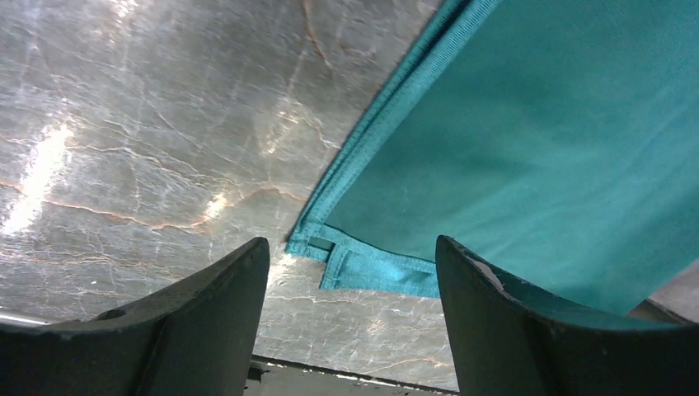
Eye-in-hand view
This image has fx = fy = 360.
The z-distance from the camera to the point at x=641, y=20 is 5.2 inches.
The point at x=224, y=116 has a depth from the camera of 5.1 inches.
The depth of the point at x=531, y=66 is 5.4 inches.
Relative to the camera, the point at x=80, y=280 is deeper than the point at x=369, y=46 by 2.1 inches.
